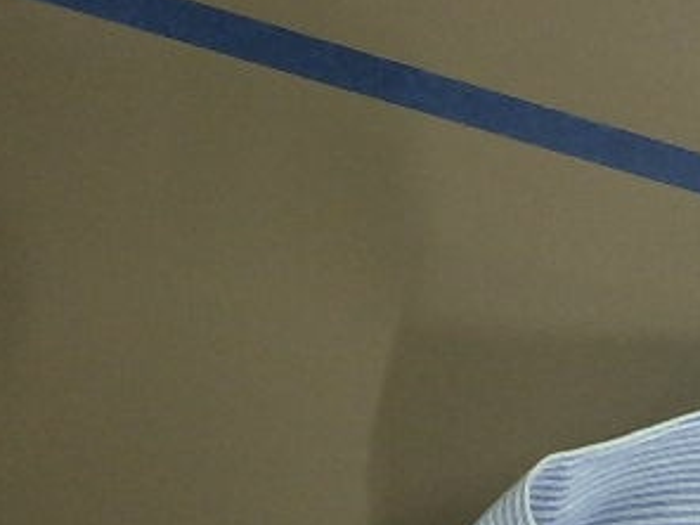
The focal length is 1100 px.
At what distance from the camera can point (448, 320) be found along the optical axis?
259mm

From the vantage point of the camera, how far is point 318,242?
25.7 cm

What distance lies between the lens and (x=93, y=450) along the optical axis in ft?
0.83

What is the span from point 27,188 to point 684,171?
0.504 feet

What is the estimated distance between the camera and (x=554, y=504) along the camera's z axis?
0.24 meters

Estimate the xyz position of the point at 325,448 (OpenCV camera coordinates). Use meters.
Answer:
(-0.005, 0.042, 0.256)

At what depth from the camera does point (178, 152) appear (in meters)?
0.26

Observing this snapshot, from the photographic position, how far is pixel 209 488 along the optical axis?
255mm

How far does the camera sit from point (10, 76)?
0.834 ft

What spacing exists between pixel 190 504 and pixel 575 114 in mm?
127

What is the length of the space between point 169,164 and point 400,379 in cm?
7.2

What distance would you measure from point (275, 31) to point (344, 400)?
87 mm

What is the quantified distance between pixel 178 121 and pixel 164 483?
8.1 centimetres

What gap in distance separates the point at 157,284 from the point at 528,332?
0.09 m

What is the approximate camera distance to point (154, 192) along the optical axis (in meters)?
0.26

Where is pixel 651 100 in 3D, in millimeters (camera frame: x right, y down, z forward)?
(74, -40, 263)

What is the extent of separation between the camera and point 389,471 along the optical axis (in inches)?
10.12

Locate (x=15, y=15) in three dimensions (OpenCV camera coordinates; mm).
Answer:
(-74, -56, 255)
